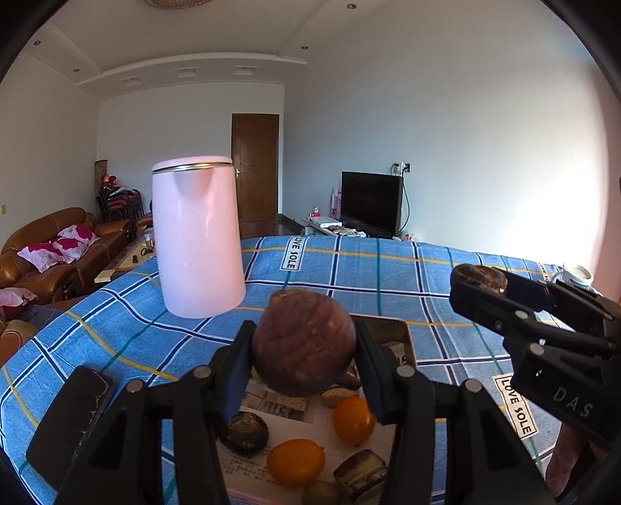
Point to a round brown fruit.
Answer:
[305,346]

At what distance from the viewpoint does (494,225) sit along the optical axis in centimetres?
102.1

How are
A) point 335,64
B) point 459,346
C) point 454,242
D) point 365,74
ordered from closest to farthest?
point 459,346 < point 454,242 < point 365,74 < point 335,64

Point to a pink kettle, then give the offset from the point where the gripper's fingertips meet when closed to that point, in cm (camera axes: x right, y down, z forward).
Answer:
(198, 237), offset (-13.1, -7.0, 14.4)

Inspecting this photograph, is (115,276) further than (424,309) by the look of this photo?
Yes

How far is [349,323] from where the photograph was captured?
0.098 meters

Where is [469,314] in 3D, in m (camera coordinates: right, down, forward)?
(0.092, 0.027, 0.106)

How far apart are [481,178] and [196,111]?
164.22 inches

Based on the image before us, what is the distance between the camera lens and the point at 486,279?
110mm

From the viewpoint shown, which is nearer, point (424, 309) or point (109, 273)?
point (424, 309)

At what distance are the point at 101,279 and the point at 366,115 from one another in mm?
2486

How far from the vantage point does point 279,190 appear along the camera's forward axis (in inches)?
171.28

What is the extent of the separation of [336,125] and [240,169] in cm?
219.0

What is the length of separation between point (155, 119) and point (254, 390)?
4481mm

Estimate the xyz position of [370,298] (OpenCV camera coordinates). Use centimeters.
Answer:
(10.4, 5.1, 36.0)

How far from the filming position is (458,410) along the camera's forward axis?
0.057 m

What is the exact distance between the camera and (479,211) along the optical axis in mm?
1095

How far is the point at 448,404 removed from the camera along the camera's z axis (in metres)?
0.059

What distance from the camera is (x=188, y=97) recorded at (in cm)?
297.8
